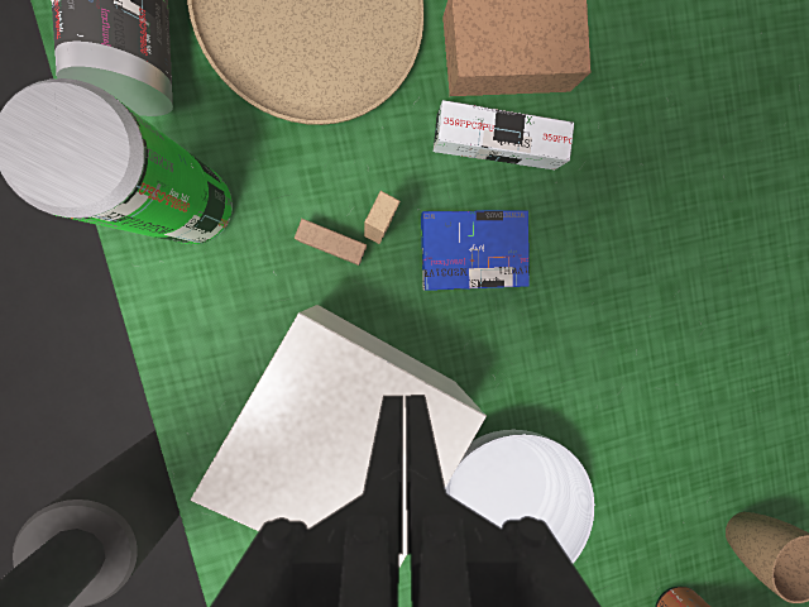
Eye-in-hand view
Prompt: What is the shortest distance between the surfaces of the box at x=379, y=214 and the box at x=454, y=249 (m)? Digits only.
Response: 0.03

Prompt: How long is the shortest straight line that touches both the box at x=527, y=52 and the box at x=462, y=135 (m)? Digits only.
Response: 0.02

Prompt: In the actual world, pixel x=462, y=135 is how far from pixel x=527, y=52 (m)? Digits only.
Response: 0.09

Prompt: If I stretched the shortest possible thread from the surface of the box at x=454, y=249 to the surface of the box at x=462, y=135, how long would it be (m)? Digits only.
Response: 0.04

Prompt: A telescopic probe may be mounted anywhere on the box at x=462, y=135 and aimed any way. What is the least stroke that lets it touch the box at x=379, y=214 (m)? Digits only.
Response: 0.07

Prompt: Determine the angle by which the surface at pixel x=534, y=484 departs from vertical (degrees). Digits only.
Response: 90

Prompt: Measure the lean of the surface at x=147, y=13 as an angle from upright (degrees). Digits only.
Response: 25

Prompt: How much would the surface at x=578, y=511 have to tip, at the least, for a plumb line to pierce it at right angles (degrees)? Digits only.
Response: 73

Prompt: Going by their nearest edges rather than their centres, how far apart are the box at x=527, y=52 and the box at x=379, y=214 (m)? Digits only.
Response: 0.12

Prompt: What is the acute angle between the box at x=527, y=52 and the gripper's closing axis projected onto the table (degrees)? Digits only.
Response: 5

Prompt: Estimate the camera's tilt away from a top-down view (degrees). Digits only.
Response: 7

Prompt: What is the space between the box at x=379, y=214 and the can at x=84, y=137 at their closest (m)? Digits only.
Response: 0.11

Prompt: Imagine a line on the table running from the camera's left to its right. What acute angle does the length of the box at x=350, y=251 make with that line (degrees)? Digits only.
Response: 22

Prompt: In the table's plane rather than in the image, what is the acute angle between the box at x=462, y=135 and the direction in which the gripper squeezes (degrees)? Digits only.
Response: 6

